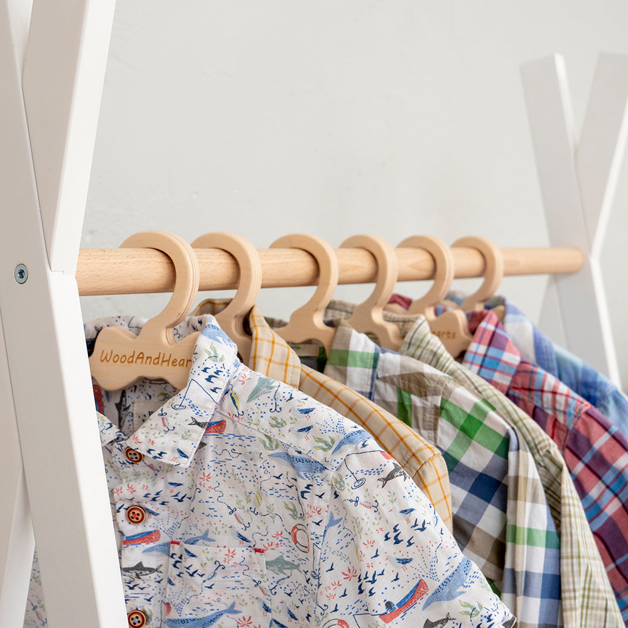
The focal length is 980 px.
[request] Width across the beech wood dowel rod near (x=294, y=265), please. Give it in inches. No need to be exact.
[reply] Approximately 1 in.
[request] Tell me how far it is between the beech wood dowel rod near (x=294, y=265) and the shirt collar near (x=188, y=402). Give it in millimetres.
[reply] My estimate is 179 mm.
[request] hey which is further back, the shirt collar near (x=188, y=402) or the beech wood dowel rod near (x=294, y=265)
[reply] The beech wood dowel rod, I'd say.
